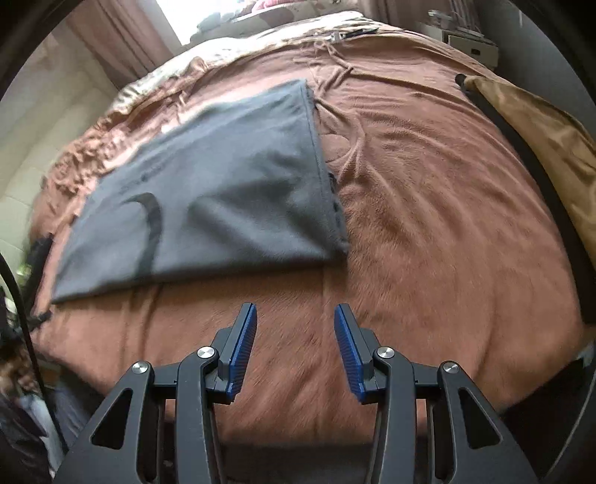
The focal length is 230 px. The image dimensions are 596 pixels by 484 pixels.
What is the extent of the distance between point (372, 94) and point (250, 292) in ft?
0.816

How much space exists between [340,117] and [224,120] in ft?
0.594

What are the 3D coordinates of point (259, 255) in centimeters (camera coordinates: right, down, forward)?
(-2.5, 0.3, 15.6)

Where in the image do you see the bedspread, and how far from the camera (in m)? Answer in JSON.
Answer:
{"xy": [428, 231], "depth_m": 0.132}

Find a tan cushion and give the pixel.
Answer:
(539, 131)

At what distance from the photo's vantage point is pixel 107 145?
0.497 meters

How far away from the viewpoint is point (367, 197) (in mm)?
154

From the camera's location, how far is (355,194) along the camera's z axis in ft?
0.515

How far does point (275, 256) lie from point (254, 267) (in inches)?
0.64

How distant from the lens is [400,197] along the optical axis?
5.83 inches

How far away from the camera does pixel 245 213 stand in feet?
0.590

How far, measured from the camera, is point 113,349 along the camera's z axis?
16.4 cm

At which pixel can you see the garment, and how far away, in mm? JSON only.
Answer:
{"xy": [208, 193], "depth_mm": 212}

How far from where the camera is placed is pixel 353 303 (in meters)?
0.126

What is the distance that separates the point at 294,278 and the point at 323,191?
0.214 feet

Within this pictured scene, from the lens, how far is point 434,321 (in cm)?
10.7

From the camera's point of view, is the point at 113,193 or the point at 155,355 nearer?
the point at 155,355

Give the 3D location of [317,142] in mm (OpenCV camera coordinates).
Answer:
(18, -96, 197)

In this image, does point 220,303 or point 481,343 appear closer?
point 481,343

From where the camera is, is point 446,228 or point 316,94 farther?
point 316,94
